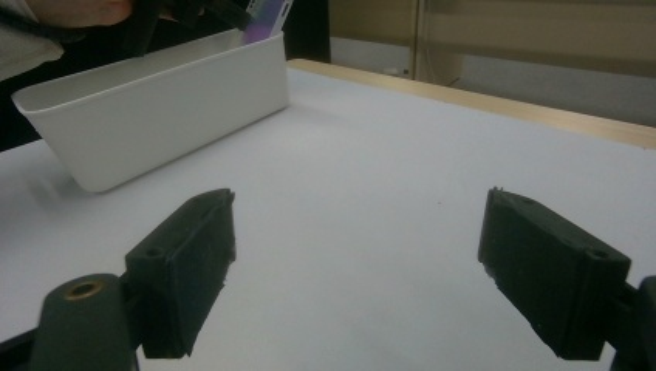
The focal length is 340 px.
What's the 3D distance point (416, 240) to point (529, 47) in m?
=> around 1.551 m
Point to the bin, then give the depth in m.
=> (169, 108), 0.343 m
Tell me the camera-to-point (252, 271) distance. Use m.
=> around 0.241 m
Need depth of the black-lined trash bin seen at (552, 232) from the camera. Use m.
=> I can't find the black-lined trash bin in this picture.
